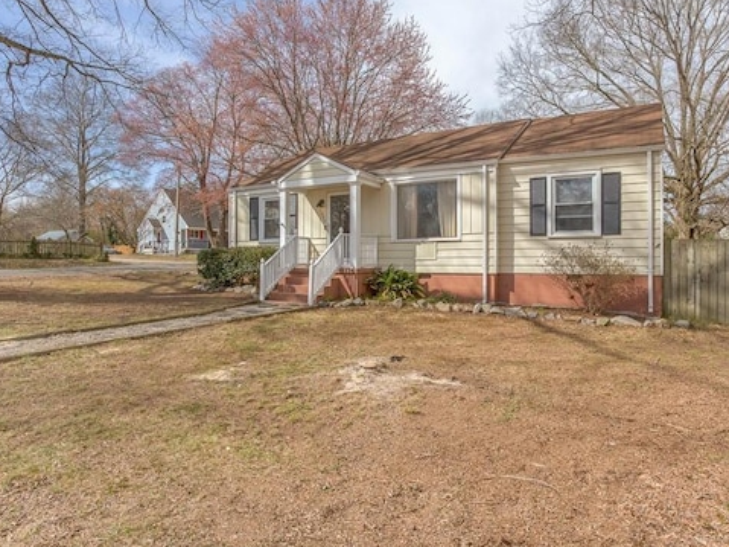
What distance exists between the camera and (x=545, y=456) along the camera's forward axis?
303 cm

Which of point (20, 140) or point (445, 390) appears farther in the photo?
point (20, 140)

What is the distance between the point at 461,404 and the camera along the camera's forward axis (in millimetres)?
4095

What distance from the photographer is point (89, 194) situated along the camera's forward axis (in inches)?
1461

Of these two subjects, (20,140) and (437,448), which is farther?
(20,140)

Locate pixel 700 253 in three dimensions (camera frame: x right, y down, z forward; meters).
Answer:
(6.63, -0.39, 8.82)

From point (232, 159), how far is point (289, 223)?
1256 cm

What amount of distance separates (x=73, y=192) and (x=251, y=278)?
31.9m

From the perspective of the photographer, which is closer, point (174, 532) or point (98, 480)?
point (174, 532)

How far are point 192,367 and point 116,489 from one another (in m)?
2.87

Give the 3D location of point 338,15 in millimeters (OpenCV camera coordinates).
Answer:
(-1082, -11174, 20179)

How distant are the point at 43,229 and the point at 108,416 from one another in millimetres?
62800

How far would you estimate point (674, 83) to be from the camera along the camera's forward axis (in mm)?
16662

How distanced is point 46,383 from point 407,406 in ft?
12.6

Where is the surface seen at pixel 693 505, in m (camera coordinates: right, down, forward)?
(1.71, 1.20, 2.36)

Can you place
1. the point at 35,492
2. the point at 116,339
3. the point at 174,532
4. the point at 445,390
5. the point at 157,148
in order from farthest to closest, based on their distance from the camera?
the point at 157,148 > the point at 116,339 > the point at 445,390 > the point at 35,492 > the point at 174,532

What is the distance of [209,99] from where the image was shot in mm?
24606

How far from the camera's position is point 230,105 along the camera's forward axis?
23597mm

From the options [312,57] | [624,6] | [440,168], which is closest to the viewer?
[440,168]

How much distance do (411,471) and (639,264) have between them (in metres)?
8.29

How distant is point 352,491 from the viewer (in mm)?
2725

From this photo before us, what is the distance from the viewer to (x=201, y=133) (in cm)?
2474

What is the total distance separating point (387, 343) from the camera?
6.81 meters
